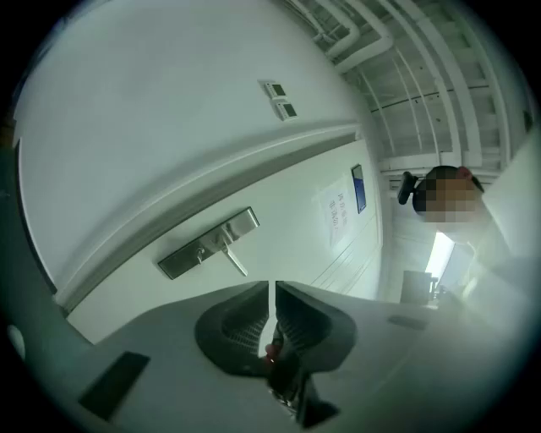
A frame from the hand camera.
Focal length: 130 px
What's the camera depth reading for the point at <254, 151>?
42.9cm.

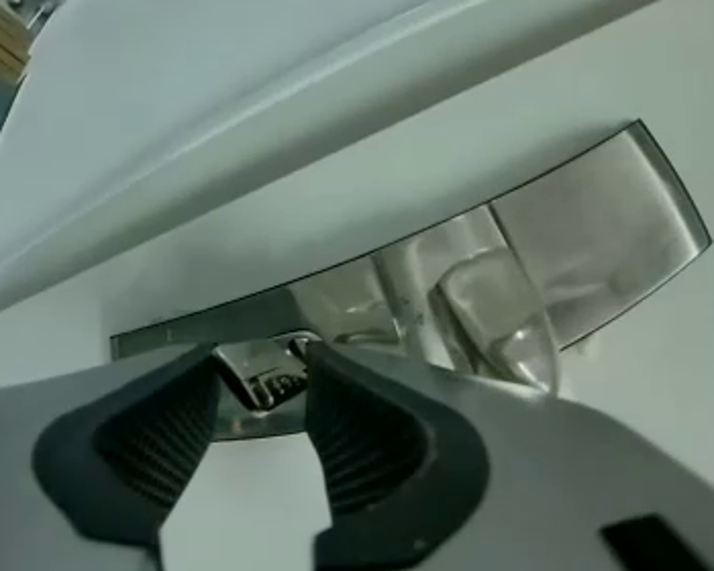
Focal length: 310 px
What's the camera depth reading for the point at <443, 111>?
16.4cm.

